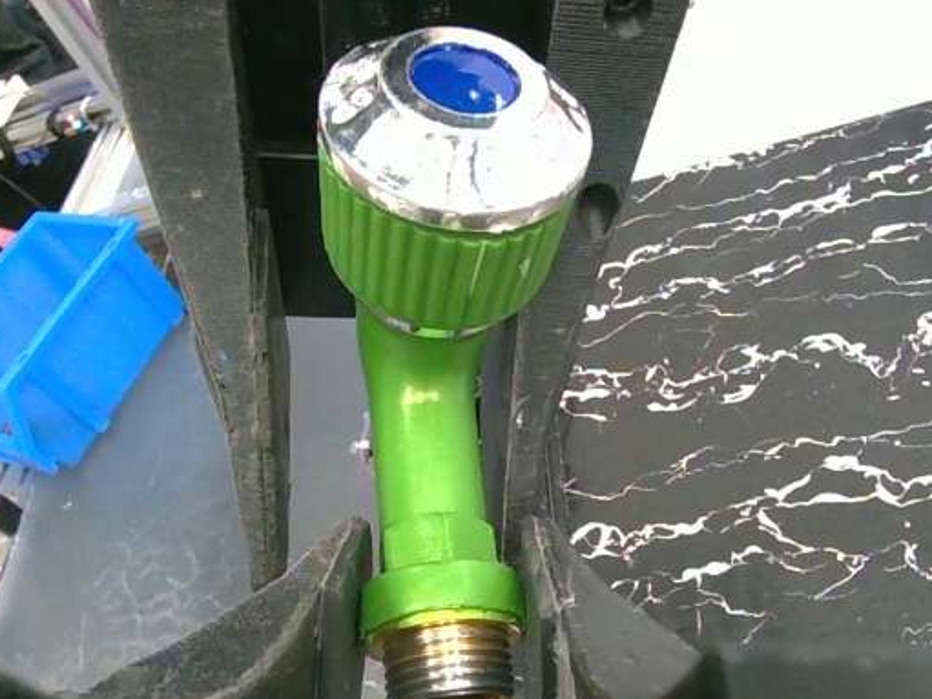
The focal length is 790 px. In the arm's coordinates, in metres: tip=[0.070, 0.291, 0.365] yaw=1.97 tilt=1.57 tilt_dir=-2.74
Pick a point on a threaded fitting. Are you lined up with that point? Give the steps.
Threaded fitting: pixel (445, 659)
Spot straight below the gripper: (446, 534)
Error right in the picture ≈ 0.017 m
Error up in the picture ≈ -0.047 m
Picture right, in the arm's axes = (cos(yaw), sin(yaw)) = (cos(1.97), sin(1.97)) = (-0.389, 0.921)
Picture up, in the arm's axes = (-sin(yaw), cos(yaw)) = (-0.921, -0.389)
Move = error right × picture right + error up × picture up = 0.017 × (-0.389, 0.921) + (-0.047) × (-0.921, -0.389) = (0.037, 0.034) m
New position = tip + move = (0.070, 0.291) + (0.037, 0.034) = (0.107, 0.325) m
Length of the move = √(0.037² + 0.034²) = 0.050 m
Lined up (within 0.02 m)? 0.050 ≥ 0.02, so no
